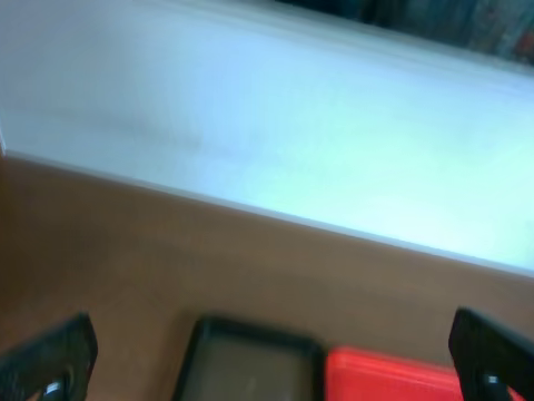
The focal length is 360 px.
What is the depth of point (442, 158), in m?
0.682
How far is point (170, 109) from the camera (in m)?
0.691
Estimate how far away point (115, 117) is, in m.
0.715
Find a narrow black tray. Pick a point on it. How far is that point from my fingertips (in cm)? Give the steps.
Where the fingertips would meet: pixel (272, 329), depth ≈ 9.5 cm
Narrow black tray: pixel (250, 361), depth ≈ 51.3 cm
Ahead = object depth − fingertip depth = 51.3 − 9.5 = 41.8 cm
Right of the fingertips ≈ -3.5 cm
Down from the fingertips ≈ 19.3 cm
Straight-line distance = √(ahead² + right² + down²) = √(41.8² + (-3.5)² + 19.3²) = 46.2 cm
